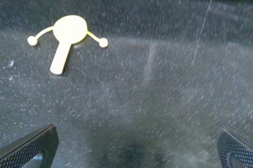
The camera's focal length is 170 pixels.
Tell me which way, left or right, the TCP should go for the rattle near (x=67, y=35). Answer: Left
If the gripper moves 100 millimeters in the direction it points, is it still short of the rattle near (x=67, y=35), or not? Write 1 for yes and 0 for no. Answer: 1
